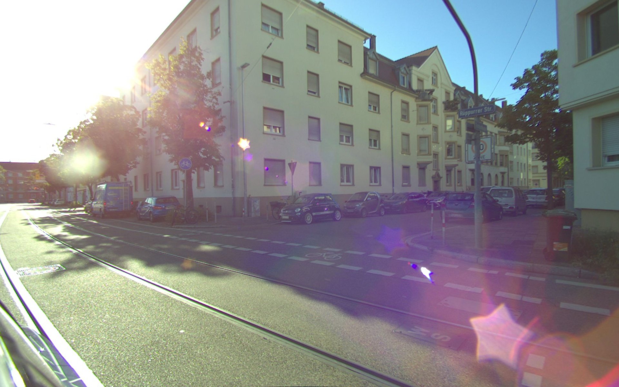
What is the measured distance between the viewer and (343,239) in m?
10.2

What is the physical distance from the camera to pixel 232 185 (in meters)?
19.2

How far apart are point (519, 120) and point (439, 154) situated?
18.3 metres

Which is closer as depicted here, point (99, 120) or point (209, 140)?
point (209, 140)

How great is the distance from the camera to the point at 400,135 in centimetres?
3136

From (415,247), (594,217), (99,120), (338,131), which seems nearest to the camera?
(415,247)

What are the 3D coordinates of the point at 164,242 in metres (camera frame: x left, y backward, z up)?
(4.65, -10.64, -1.59)

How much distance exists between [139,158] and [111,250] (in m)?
27.2

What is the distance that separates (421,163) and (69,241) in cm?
3049

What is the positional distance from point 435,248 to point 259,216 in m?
13.1

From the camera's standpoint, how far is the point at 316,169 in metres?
23.5

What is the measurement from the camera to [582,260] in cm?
592

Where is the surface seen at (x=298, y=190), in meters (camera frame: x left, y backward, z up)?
(0.45, -22.02, 0.13)

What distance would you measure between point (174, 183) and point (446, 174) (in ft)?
99.1

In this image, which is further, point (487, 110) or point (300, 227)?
point (300, 227)

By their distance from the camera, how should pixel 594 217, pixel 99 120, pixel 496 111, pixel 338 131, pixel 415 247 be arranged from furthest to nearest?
pixel 99 120 > pixel 338 131 > pixel 594 217 > pixel 415 247 > pixel 496 111

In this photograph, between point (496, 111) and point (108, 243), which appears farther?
point (108, 243)

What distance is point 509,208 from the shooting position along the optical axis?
60.1 ft

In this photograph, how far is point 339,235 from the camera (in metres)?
11.1

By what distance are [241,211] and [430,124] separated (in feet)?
77.3

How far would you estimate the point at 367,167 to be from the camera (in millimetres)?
27503

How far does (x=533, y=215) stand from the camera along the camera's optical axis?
17.9m

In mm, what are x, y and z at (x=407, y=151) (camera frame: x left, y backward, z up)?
(-10406, -32497, 3986)
